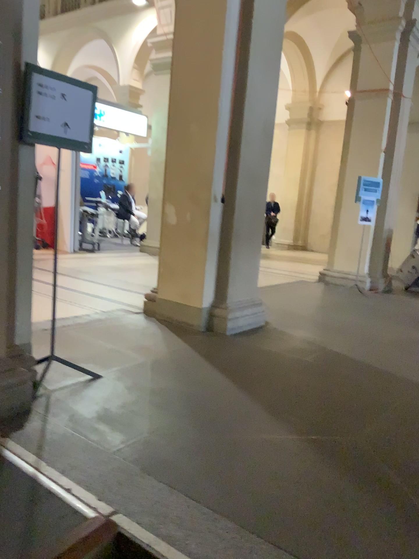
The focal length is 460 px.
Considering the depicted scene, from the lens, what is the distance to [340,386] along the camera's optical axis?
126 inches

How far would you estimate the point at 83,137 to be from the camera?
2793 millimetres

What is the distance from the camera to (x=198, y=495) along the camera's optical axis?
1863 mm

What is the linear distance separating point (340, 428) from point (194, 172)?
103 inches

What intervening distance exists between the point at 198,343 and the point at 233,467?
1951 mm

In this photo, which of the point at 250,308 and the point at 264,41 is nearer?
the point at 264,41

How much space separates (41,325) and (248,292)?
6.49ft

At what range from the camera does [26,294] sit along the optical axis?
2.73 meters

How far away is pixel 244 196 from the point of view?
4340 mm

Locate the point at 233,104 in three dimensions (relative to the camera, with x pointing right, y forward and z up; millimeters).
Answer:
(205, 4121, 1538)

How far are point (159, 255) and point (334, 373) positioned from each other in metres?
2.07

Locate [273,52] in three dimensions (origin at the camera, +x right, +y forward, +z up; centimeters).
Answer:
(56, 414, 201)

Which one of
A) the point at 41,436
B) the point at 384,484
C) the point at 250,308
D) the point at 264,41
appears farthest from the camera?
the point at 250,308

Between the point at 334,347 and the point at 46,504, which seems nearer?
the point at 46,504

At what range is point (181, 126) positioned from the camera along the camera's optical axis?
4.29 m

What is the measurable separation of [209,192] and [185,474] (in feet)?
8.87

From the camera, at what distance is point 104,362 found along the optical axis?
10.8 feet

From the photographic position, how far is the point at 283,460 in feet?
7.18

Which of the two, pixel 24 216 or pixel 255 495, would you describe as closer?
pixel 255 495

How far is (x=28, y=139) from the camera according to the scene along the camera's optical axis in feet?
8.19

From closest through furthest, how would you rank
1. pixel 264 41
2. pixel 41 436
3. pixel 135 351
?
pixel 41 436 → pixel 135 351 → pixel 264 41

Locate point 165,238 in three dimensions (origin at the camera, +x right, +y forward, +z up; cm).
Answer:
(-43, 448, 38)

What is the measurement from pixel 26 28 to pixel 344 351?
3.33 metres
